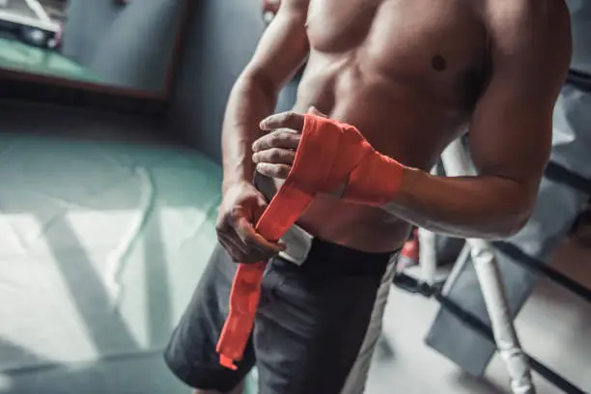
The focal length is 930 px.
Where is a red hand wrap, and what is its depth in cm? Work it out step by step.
Pixel: (295, 196)
Edges: (217, 351), (358, 132)
Size in the image = sqrt((358 - 217)**2 + (351 - 132)**2) = 260 px
True size ~ 48.0 cm
Depth = focal length * true size / size in the image = 930 * 48.0 / 260 = 171.7 cm
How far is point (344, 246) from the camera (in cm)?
200.4
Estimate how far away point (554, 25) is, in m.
1.819
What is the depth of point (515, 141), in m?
1.811
